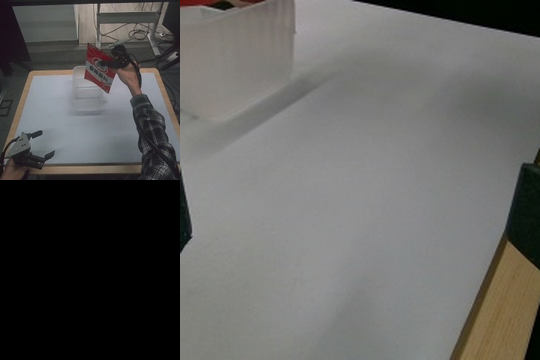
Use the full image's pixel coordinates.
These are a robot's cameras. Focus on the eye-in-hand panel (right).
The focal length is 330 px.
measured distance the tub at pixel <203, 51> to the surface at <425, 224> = 21.7 cm
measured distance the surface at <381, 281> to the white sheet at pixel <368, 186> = 8.0 cm
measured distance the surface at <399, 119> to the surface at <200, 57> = 18.7 cm
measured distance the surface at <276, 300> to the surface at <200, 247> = 6.3 cm
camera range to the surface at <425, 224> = 22.5 cm
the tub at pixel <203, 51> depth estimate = 25.0 cm
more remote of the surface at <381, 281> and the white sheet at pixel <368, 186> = The white sheet at pixel <368, 186>
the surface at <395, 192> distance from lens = 24.6 cm
